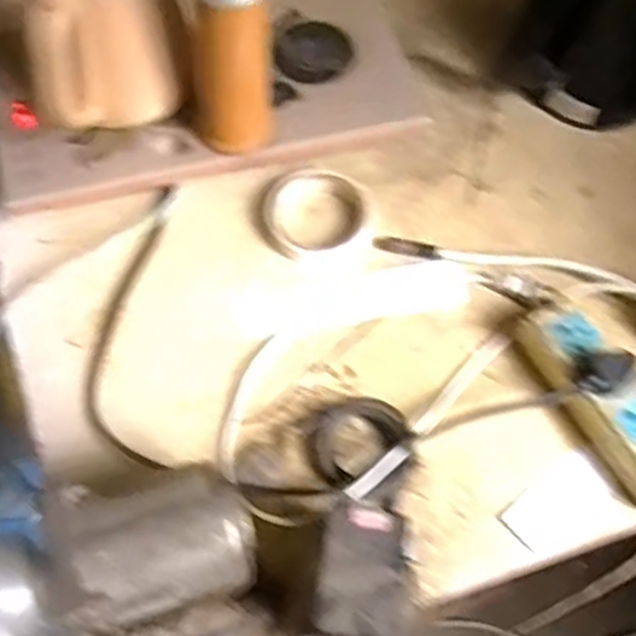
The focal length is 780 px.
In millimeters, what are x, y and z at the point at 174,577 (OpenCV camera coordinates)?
(-89, 161, 471)

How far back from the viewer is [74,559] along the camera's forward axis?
454 mm

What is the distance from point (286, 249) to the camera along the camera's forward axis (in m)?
0.672

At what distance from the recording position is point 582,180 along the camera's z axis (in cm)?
73.1

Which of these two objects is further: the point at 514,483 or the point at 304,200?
the point at 304,200

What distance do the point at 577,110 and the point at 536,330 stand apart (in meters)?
0.244

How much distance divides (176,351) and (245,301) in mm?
71

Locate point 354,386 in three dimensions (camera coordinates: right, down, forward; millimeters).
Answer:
(29, 56, 628)

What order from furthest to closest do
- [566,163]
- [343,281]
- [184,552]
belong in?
[566,163] → [343,281] → [184,552]

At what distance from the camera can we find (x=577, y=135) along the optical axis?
0.754m

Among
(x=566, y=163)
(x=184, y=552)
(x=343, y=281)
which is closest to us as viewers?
(x=184, y=552)

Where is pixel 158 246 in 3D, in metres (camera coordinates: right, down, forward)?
(-0.136, -0.060, 0.671)

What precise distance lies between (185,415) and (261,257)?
153 mm

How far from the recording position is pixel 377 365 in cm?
64.0

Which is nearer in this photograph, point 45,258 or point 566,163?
point 45,258

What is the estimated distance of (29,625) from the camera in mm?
467

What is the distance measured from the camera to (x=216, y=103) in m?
0.653

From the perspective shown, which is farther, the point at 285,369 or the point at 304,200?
the point at 304,200

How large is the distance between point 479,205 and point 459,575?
1.075ft

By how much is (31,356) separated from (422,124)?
38.8 centimetres

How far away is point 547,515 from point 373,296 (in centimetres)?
22.3

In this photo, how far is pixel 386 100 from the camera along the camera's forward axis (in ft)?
2.426

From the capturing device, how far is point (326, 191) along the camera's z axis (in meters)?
0.703
